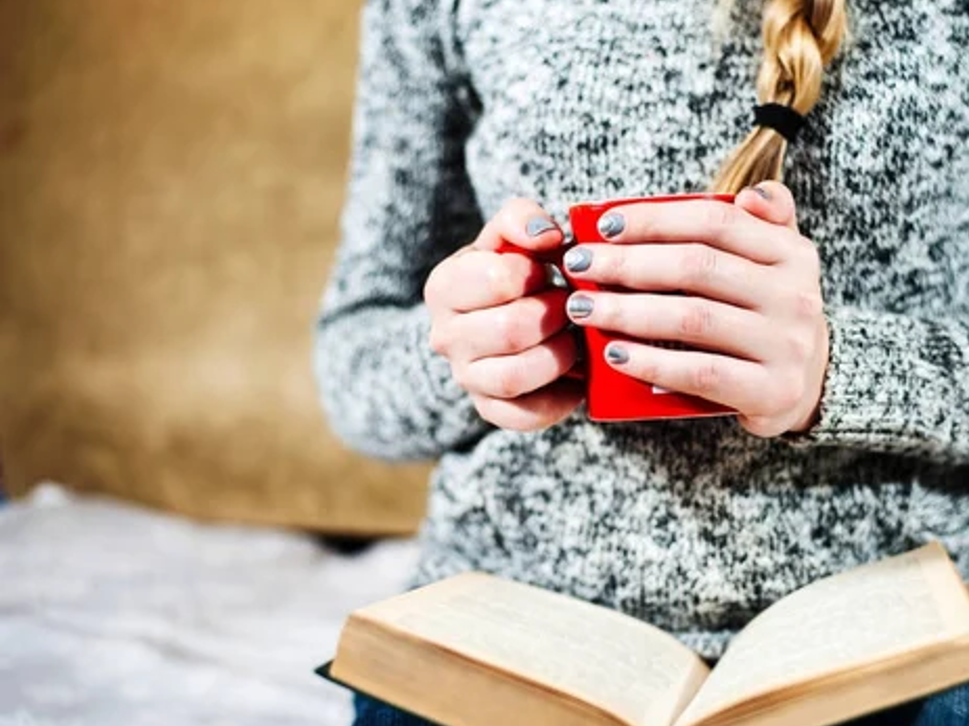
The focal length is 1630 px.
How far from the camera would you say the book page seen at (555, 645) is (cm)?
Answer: 64.4 cm.
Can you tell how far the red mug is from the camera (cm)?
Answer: 62.6 cm.
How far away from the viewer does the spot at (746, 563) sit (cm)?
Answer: 71.1 cm.
